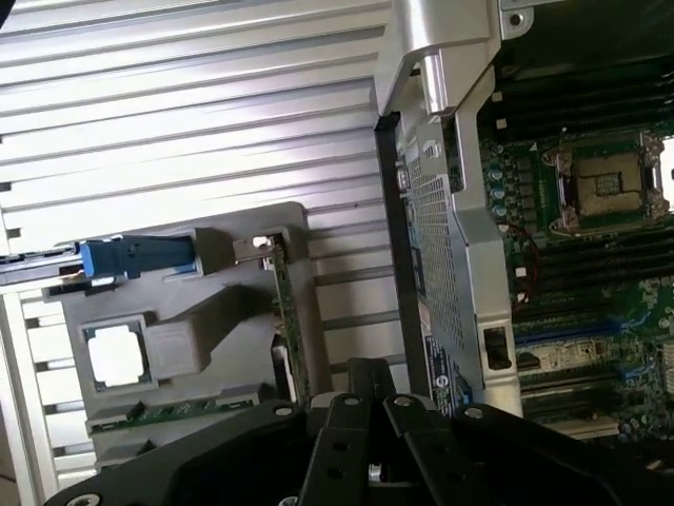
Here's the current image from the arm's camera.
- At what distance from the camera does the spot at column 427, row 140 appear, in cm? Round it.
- Close to 20 centimeters.
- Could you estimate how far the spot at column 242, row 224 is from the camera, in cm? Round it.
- Looks like 35 centimeters.
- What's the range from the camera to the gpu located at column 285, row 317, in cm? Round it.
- The gpu located at column 285, row 317 sits about 28 centimeters away.
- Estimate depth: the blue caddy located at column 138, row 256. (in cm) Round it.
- About 23 centimeters from the camera.
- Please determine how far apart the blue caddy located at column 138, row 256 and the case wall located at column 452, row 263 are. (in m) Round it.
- Best guess: 0.17 meters.
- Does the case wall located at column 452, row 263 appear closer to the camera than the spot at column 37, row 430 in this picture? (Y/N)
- Y
